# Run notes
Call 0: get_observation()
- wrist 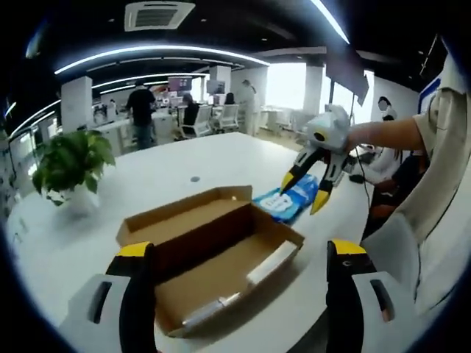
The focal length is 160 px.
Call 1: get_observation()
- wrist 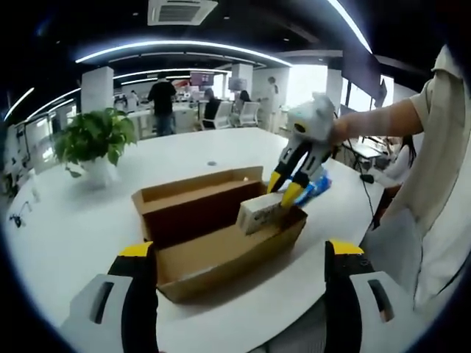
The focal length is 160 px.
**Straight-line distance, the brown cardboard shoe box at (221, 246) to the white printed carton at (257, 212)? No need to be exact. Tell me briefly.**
roughly 138 millimetres

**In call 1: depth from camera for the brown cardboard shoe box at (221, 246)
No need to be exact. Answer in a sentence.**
It's about 303 millimetres away.

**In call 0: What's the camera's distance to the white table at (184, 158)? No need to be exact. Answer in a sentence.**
It's 790 millimetres away.

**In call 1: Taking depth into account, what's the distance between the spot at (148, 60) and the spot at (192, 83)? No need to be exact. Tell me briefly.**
About 3255 millimetres.

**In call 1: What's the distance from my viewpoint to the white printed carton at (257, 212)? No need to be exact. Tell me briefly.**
230 millimetres from the camera.

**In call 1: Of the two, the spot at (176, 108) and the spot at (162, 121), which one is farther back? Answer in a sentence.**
The more distant is the spot at (176, 108).

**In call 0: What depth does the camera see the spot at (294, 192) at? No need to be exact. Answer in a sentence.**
The depth is 491 millimetres.

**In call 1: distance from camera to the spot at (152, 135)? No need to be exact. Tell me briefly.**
About 2693 millimetres.

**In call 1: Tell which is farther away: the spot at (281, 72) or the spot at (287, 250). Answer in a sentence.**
The spot at (281, 72) is the more distant one.

